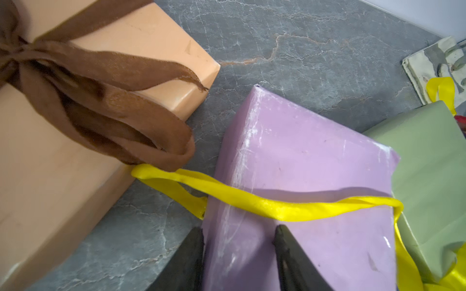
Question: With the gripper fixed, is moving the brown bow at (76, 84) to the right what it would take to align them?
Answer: Yes.

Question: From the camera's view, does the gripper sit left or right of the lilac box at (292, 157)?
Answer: left

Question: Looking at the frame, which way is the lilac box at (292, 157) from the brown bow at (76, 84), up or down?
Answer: down

